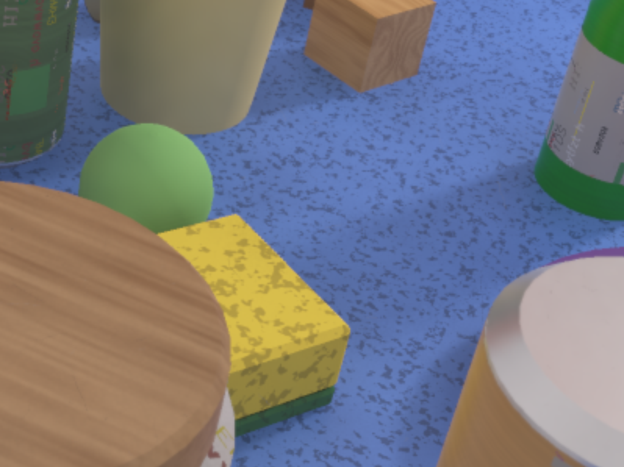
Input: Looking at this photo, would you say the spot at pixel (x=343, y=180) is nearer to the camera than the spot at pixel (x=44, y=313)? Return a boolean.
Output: False
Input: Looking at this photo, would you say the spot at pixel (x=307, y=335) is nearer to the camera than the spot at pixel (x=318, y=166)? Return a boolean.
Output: True
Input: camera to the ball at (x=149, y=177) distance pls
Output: 15.9 inches
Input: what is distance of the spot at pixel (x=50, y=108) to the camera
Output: 17.6 inches
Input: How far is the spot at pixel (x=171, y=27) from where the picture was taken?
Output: 18.1 inches
